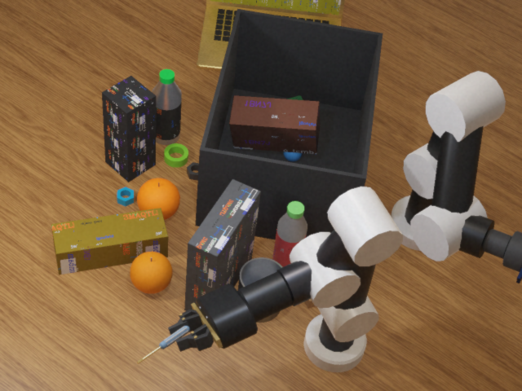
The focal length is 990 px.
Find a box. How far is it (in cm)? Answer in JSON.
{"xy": [129, 128], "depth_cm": 185.8}
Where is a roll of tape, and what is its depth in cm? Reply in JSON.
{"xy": [176, 150], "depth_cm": 203.1}
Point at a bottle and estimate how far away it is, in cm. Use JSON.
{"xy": [289, 233], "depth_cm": 177.1}
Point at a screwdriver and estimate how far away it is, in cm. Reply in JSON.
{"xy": [169, 340], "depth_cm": 150.9}
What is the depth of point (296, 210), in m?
1.748
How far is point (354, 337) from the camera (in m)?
1.670
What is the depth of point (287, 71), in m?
2.106
